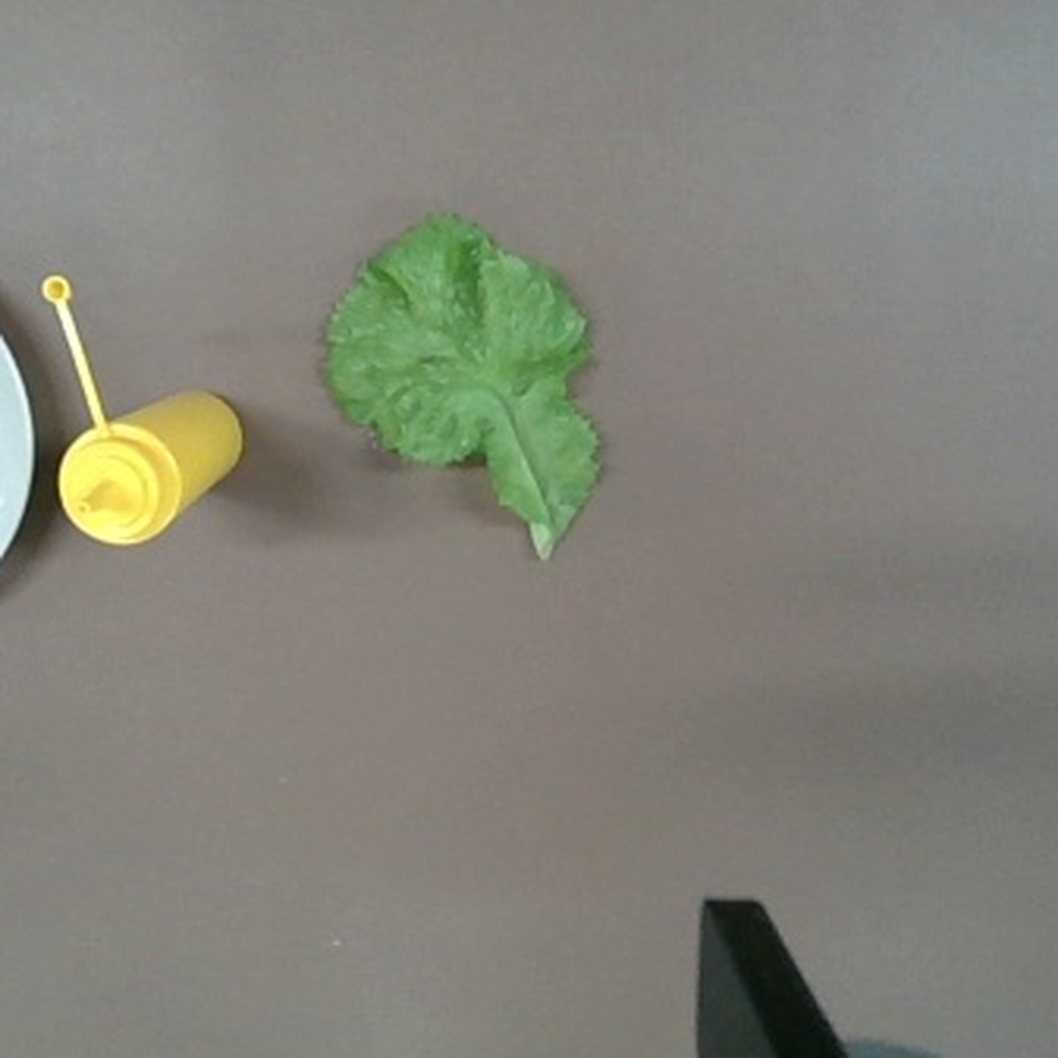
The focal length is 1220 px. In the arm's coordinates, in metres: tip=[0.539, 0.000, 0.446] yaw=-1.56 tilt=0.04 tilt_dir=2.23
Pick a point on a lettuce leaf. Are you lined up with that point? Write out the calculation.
Lettuce leaf: pixel (459, 340)
Spot straight below the gripper: (430, 482)
Offset right in the picture: about 0.016 m
Offset up in the picture: about 0.071 m
Picture right, in the arm's axes = (cos(yaw), sin(yaw)) = (cos(-1.56), sin(-1.56)) = (0.011, -1.000)
Picture up, in the arm's axes = (-sin(yaw), cos(yaw)) = (1.000, 0.011)
Move = offset right * picture right + offset up * picture up = 0.016 * (0.011, -1.000) + 0.071 * (1.000, 0.011) = (0.071, -0.015) m
New position = tip + move = (0.539, 0.000) + (0.071, -0.015) = (0.610, -0.015) m
Distance to move = sqrt(0.071^2 + (-0.015)^2) = 0.073 m
Lined up (within 0.02 m)? 0.073 >= 0.02, so no
